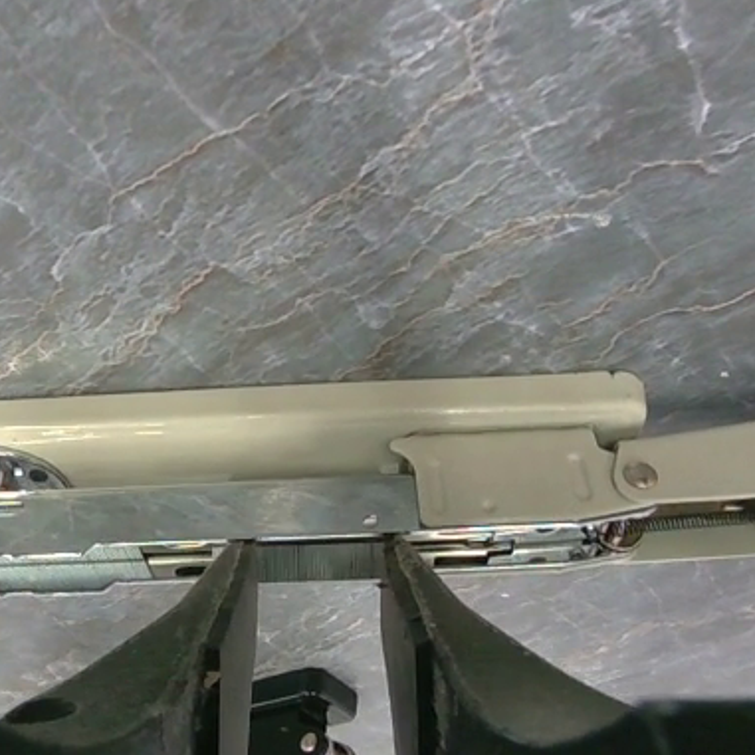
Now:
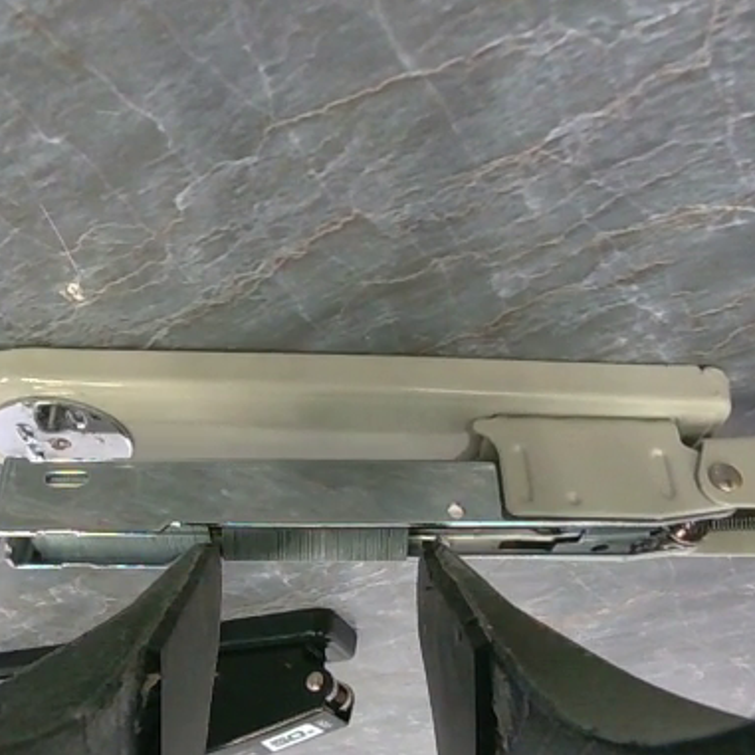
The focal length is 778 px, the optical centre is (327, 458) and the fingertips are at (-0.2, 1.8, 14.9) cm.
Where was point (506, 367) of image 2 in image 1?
[400, 388]
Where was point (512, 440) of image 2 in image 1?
[427, 457]
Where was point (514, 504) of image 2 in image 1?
[429, 515]
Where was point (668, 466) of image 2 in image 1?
[584, 469]
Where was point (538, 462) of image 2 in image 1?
[452, 475]
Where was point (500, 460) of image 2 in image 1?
[416, 476]
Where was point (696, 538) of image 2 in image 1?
[631, 542]
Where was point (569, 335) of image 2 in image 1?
[453, 359]
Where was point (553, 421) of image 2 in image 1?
[467, 435]
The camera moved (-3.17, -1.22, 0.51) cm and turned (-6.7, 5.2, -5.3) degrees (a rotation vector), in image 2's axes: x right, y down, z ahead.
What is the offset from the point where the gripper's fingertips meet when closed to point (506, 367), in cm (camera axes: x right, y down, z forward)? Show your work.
Match in image 1: (400, 388)
Lens distortion: small
With the camera's turn undone = (400, 388) rotated by (6.7, -5.2, 5.3) degrees = (340, 299)
Disparity in x = 340 - 506 = -166 px
Pixels from centre = 340 - 327 = 13 px
Depth = (focal length * move right - pixels from centre * move ahead) / disparity = (778 * (-3.17) - 13 * 0.51) / (-166) = (-2466.26 - 6.63) / (-166) = -2472.89 / (-166) = 14.9 cm
Right of the camera = (x - centre x) * depth / focal length = (506 - 327) * 14.9 / 778 = 3.4 cm
Down from the camera = (y - centre y) * depth / focal length = (367 - 458) * 14.9 / 778 = -1.7 cm
From the fingertips = (right, down, depth) - fingertips = (3.4, -1.7, 14.9) - (-0.2, 1.8, 14.9) = (3.6, -3.5, 0.0) cm
Between the fingers? no
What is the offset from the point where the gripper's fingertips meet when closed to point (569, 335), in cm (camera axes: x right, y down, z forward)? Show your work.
Match in image 1: (453, 359)
Lens distortion: small
With the camera's turn undone = (453, 359) rotated by (6.7, -5.2, 5.3) degrees = (396, 275)
Disparity in x = 396 - 569 = -173 px
Pixels from centre = 396 - 327 = 69 px
Depth = (focal length * move right - pixels from centre * move ahead) / disparity = (778 * (-3.17) - 69 * 0.51) / (-173) = (-2466.26 - 35.19) / (-173) = -2501.45 / (-173) = 14.5 cm
Right of the camera = (x - centre x) * depth / focal length = (569 - 327) * 14.5 / 778 = 4.5 cm
Down from the camera = (y - centre y) * depth / focal length = (335 - 458) * 14.5 / 778 = -2.3 cm
From the fingertips = (right, down, depth) - fingertips = (4.5, -2.3, 14.5) - (-0.2, 1.8, 14.9) = (4.7, -4.1, -0.4) cm
Between the fingers? no
